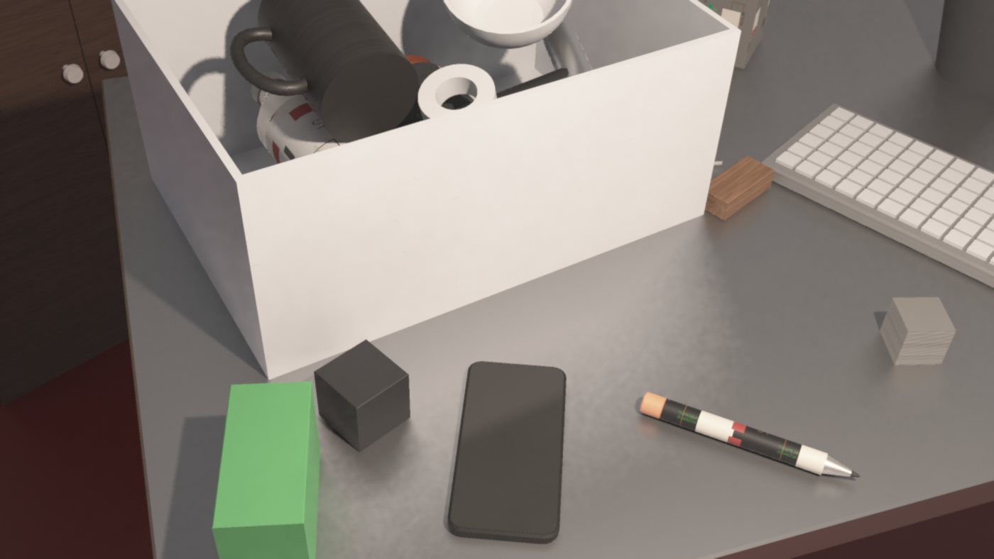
camera-to-phone near (510, 454) distance:
69.5cm
depth order the mug near (333, 64) vs point (275, 484) - farther:
The mug near (333, 64)
estimated depth of the cube near (917, 330):
75.3cm
